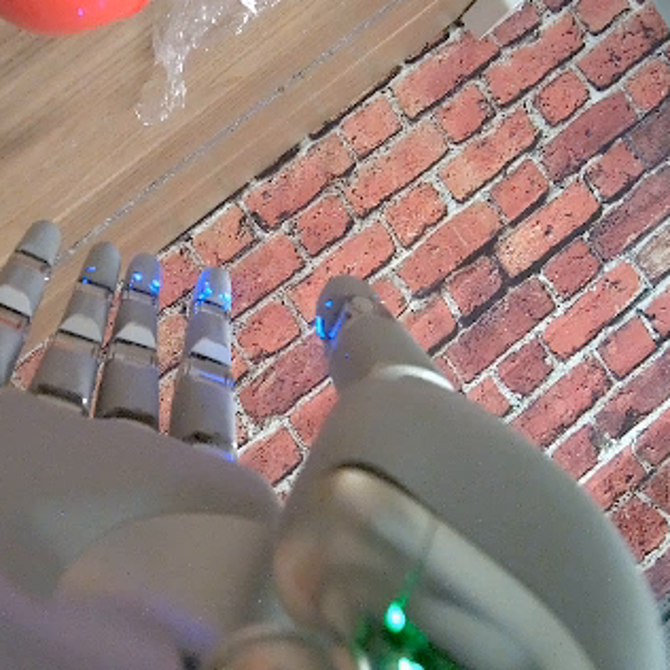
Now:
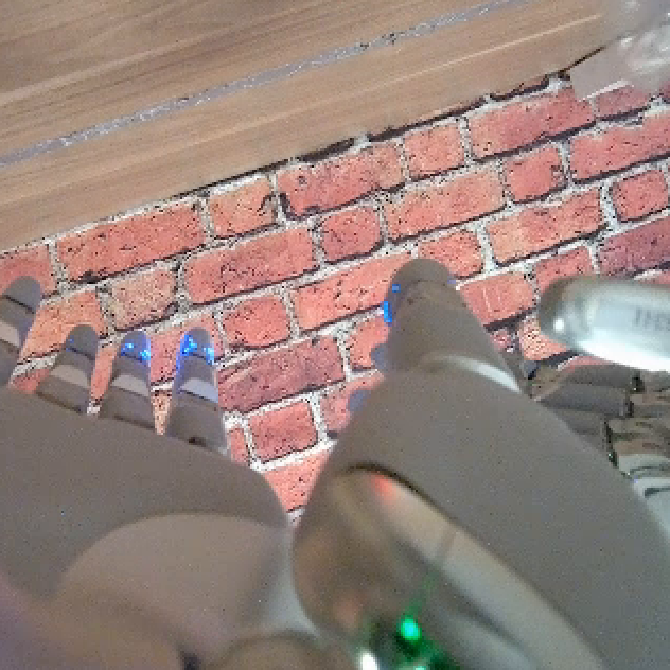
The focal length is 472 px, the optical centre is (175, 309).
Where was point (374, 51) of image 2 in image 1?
[291, 87]
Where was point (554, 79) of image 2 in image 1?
[453, 29]
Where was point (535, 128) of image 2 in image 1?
[452, 74]
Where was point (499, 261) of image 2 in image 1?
[459, 199]
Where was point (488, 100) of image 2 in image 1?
[404, 65]
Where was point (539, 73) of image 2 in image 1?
[439, 28]
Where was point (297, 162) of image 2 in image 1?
[257, 181]
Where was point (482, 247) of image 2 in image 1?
[440, 192]
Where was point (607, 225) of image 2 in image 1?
[542, 133]
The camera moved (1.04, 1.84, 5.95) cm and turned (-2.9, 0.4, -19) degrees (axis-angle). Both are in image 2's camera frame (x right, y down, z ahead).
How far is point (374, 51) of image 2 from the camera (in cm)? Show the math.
Match in image 1: (291, 87)
Lens distortion: small, but non-square pixels can throw off triangulation
Estimated depth ≈ 36.5 cm
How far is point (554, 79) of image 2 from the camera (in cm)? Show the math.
Match in image 1: (453, 29)
Lens distortion: small, but non-square pixels can throw off triangulation
Estimated depth ≈ 65.6 cm
